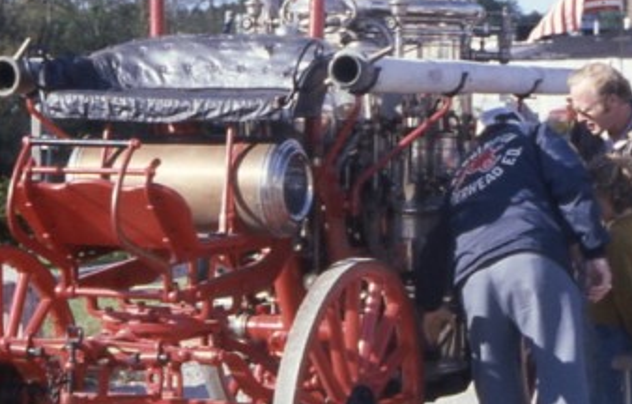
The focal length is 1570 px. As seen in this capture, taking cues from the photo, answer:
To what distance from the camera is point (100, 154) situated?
20.3 ft

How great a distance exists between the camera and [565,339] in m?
5.92

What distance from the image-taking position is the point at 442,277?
249 inches

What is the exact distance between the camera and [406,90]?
20.0ft

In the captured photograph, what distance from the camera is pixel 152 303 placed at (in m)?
6.42

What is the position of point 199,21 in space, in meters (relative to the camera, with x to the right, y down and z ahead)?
(-3.00, -4.63, 40.73)

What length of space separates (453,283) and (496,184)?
17.7 inches

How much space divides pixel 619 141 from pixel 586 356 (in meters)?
1.24

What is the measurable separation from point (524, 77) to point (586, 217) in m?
1.43

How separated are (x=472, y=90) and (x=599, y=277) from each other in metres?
1.13

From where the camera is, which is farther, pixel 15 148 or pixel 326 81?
pixel 15 148

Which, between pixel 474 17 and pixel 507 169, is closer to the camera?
pixel 507 169

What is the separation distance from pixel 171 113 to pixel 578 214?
162 centimetres

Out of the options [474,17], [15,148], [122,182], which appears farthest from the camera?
[15,148]

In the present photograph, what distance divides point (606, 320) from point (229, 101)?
1.91m

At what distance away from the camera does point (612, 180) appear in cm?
649

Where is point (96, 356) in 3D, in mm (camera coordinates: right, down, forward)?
(-845, 594, 6091)

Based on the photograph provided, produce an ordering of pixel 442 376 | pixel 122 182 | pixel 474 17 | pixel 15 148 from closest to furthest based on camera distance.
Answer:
pixel 122 182 < pixel 442 376 < pixel 474 17 < pixel 15 148

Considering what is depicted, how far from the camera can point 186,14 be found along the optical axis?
137 feet

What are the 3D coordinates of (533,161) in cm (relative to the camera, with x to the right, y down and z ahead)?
(86, -16, 616)

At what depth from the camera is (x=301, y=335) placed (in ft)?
17.8

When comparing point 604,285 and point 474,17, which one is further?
point 474,17

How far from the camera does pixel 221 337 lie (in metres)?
6.01
